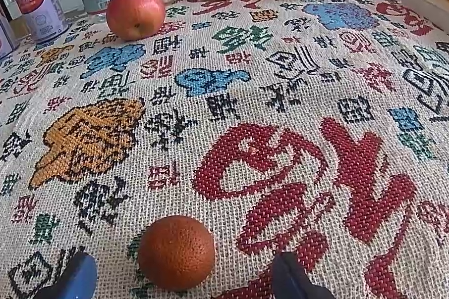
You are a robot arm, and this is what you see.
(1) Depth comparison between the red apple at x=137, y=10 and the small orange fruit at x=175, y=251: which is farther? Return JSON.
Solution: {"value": "red apple"}
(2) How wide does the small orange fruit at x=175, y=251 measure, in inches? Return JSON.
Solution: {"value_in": 1.2}
